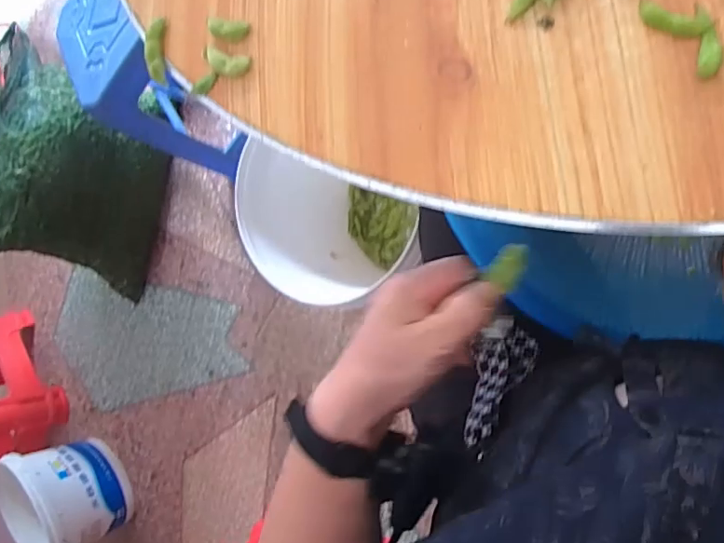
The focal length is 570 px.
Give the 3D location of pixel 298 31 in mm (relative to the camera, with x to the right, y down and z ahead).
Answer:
(-48, -144, 336)

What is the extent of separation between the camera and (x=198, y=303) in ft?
4.493

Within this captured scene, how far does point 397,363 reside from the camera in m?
0.315

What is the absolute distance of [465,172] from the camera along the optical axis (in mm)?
295

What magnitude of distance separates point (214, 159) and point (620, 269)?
833 mm

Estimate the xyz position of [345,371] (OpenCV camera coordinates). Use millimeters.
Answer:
(-11, 57, 331)

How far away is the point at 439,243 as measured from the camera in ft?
1.867

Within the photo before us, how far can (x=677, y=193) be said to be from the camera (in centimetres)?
24.8

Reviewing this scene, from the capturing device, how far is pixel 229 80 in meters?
0.361

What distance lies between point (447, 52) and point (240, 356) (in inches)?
43.87

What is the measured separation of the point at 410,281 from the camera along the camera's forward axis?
343 mm

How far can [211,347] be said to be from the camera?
134.7cm

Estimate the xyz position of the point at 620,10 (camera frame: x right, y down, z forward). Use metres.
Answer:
(0.128, -0.138, 0.254)

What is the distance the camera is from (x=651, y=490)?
0.206 metres
